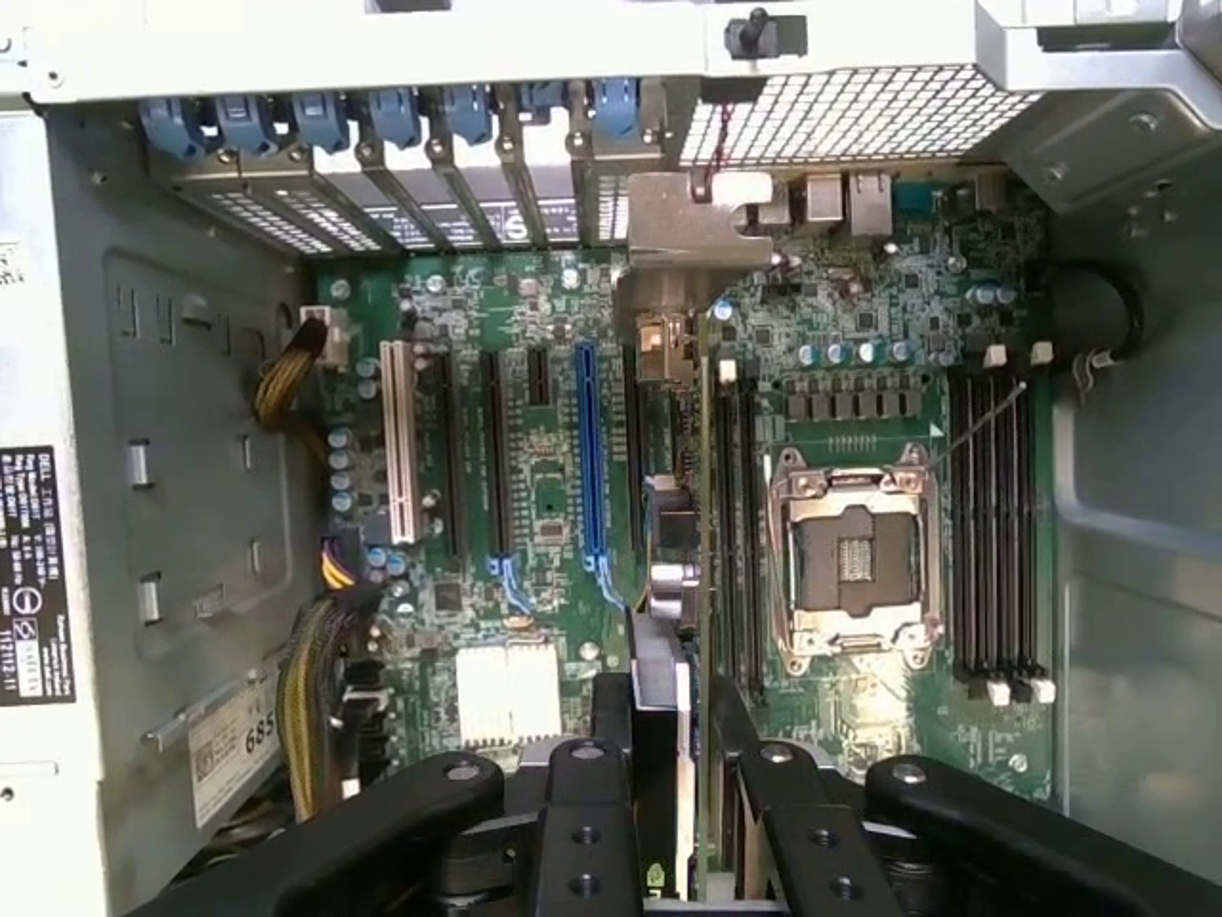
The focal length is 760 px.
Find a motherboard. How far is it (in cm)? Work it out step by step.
Pixel: (516, 453)
Opposite edges: (329, 504), (1049, 489)
Size in pixels = √((1049 − 329)² + (504 − 489)²) = 720 px
Actual size ≈ 31.8 cm
Distance = focal length × actual size / size in pixels = 760 × 31.8 / 720 = 33.6 cm
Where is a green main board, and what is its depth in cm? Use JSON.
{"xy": [850, 295], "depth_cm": 32.8}
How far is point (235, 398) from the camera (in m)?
0.267
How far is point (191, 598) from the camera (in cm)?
23.3
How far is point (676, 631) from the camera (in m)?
0.171
